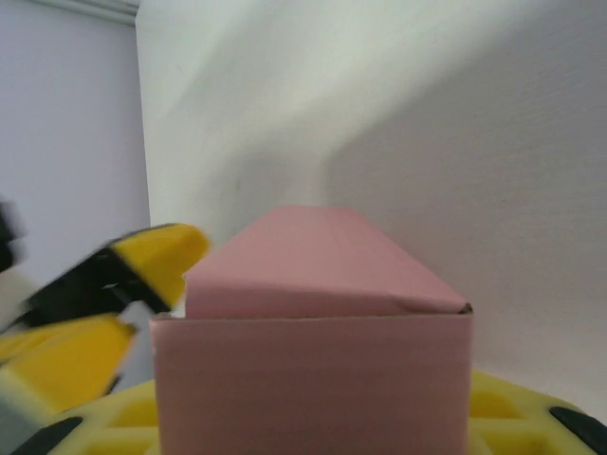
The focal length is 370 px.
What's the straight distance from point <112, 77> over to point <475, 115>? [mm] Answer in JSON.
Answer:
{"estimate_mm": 679}
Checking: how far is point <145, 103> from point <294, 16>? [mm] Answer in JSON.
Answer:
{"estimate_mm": 466}
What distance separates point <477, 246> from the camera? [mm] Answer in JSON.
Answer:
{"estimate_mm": 150}
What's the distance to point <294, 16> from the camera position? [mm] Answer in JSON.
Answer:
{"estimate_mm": 248}
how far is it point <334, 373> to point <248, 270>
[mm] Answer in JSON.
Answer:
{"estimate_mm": 21}
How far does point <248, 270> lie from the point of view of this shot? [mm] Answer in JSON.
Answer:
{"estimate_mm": 61}
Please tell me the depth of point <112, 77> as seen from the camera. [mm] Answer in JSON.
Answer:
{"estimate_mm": 644}
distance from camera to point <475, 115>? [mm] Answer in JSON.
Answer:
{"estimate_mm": 147}
